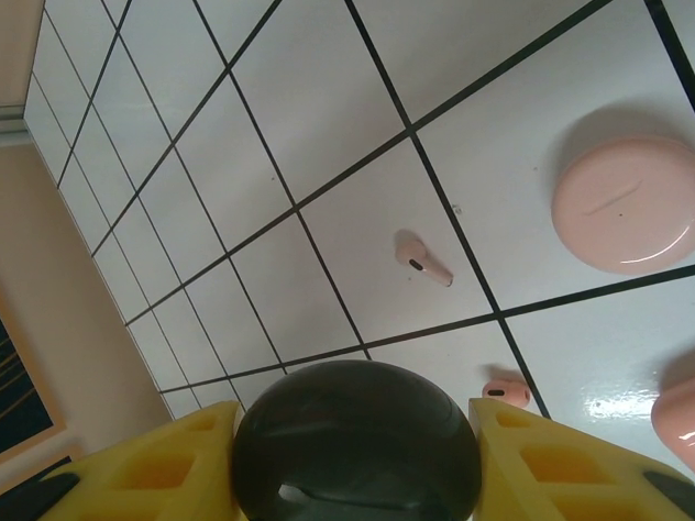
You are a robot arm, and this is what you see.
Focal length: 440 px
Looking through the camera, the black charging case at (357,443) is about 7.7 centimeters away.
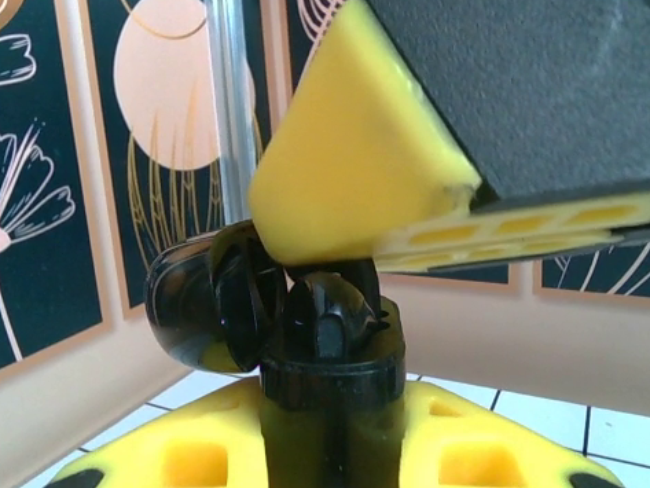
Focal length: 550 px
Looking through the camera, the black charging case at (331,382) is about 6.9 centimeters away.
